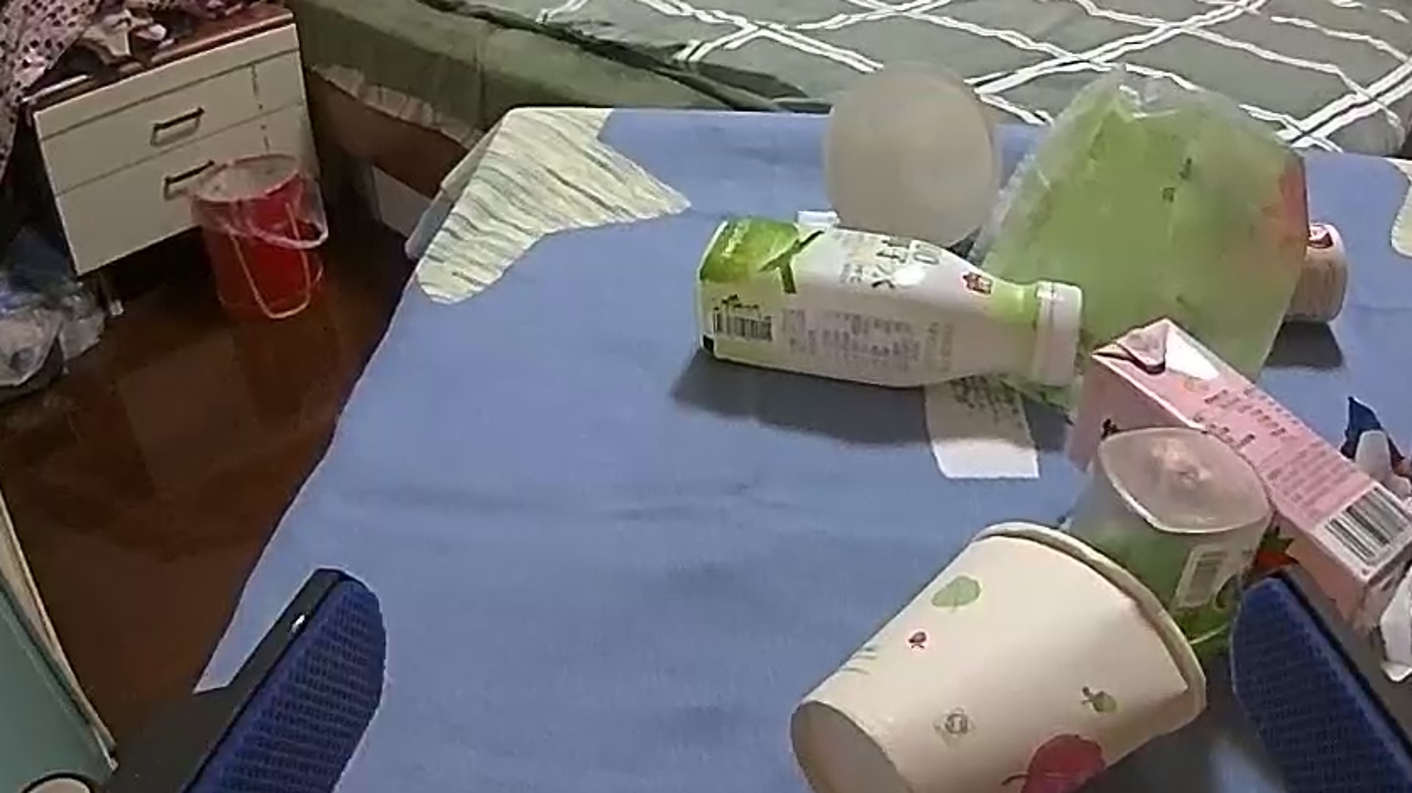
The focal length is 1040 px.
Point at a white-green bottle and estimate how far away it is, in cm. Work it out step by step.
Position in the image: (880, 311)
Edge pixels: (696, 280), (1079, 338)
Size in pixels = sqrt((1079 - 696)^2 + (338 - 280)^2) = 387 px
True size ≈ 15.3 cm
Distance from the camera = focal length * true size / size in pixels = 1040 * 15.3 / 387 = 41.1 cm
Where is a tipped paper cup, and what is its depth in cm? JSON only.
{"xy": [998, 717], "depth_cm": 22.8}
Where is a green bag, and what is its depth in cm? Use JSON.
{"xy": [1159, 218], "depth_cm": 41.6}
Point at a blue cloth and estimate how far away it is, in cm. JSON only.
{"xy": [550, 540], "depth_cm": 34.5}
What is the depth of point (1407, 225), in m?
0.55
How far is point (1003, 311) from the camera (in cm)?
40.1
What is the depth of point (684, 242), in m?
0.53
